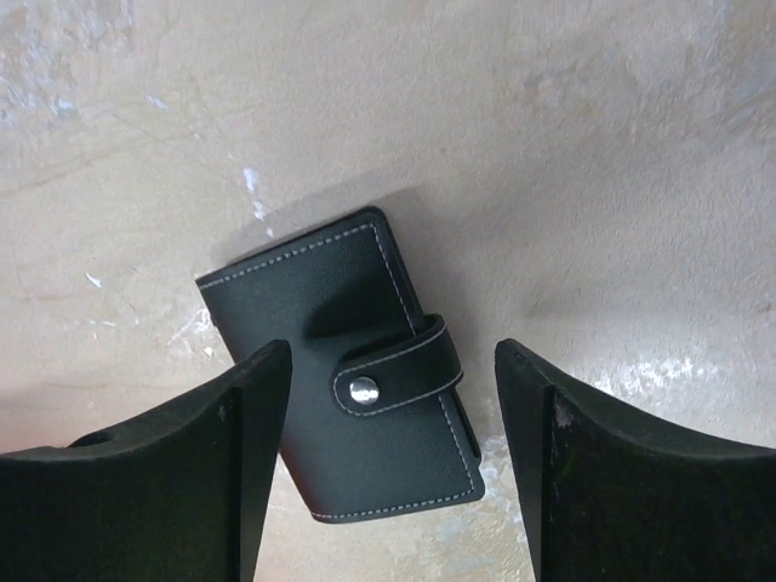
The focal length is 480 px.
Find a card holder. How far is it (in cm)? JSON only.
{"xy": [378, 443], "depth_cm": 16.5}
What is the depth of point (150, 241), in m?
0.187
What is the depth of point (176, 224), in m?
0.182
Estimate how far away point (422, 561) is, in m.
0.204
